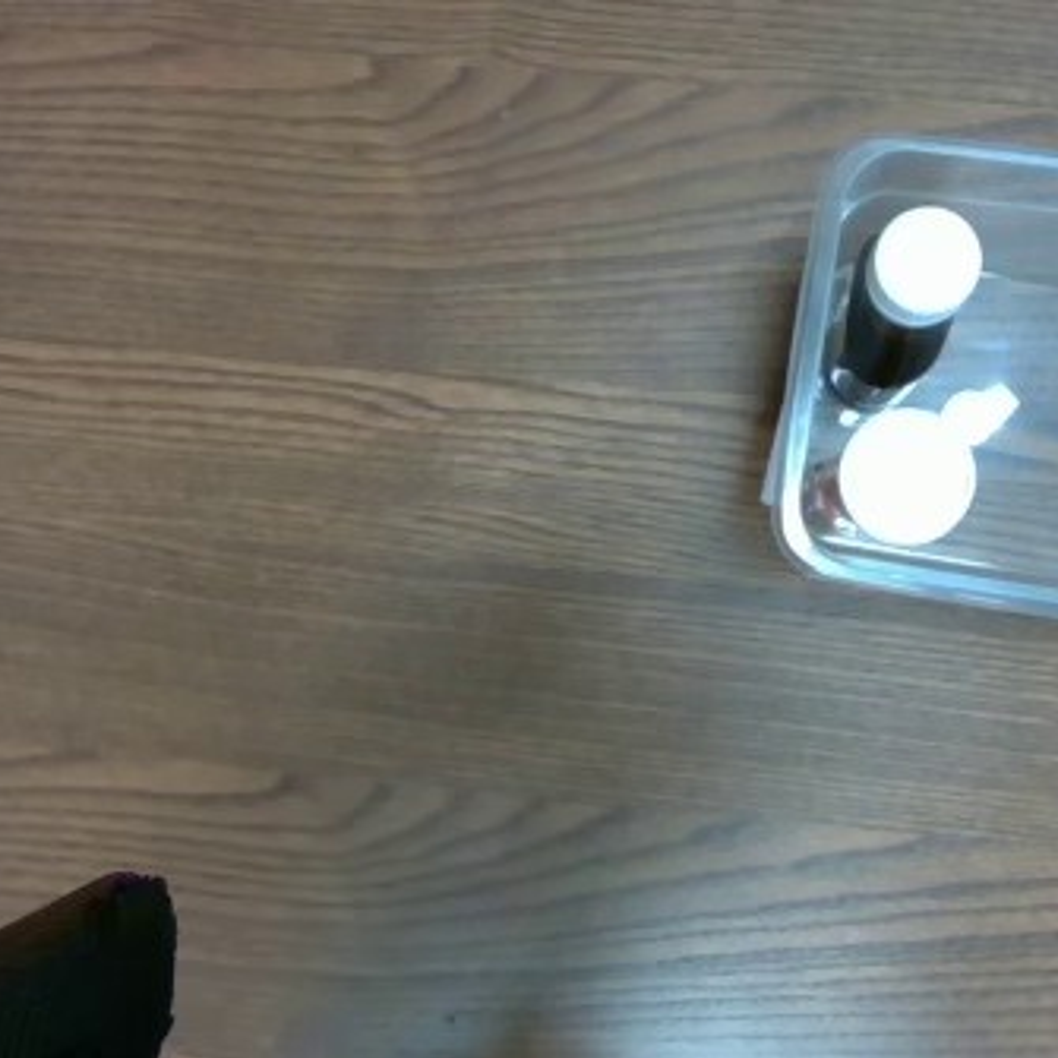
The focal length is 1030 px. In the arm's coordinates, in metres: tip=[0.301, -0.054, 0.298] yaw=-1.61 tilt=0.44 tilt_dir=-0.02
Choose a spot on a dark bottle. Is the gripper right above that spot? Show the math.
Dark bottle: pixel (920, 257)
Going straight down, the gripper lands at: (665, 646)
Gap right in the image ≈ 0.070 m
Gap up in the image ≈ 0.119 m
Image right, in the arm's axes = (cos(yaw), sin(yaw)) = (cos(-1.61), sin(-1.61)) = (-0.039, -0.999)
Image up, in the arm's axes = (-sin(yaw), cos(yaw)) = (0.999, -0.039)
Move = gap right * image right + gap up * image up = 0.070 * (-0.039, -0.999) + 0.119 * (0.999, -0.039) = (0.116, -0.075) m
New position = tip + move = (0.301, -0.054) + (0.116, -0.075) = (0.417, -0.129) m
Length of the move = sqrt(0.116^2 + (-0.075)^2) = 0.138 m
Lined up (within 0.02 m)? 0.138 >= 0.02, so no
